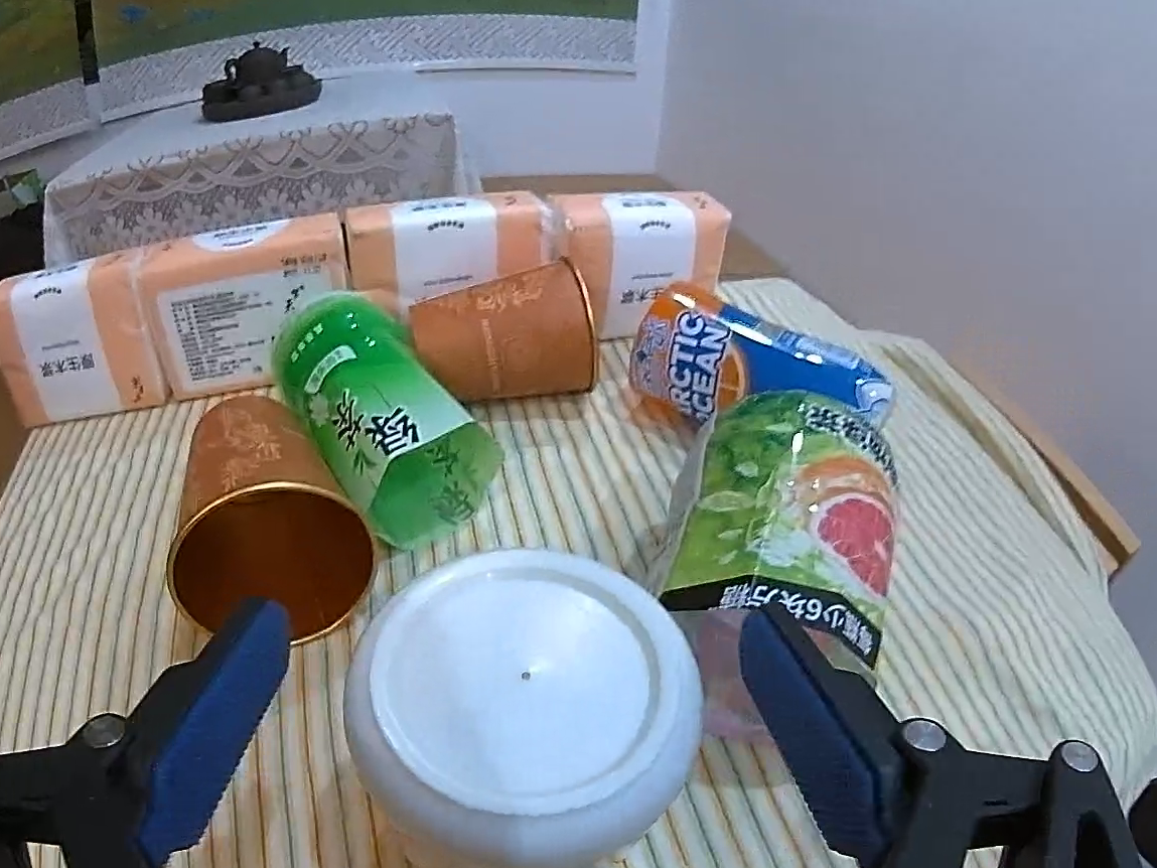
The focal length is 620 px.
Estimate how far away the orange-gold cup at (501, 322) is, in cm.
31.0
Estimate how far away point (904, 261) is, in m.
0.940
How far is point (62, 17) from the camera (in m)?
1.010
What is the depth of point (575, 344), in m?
0.298
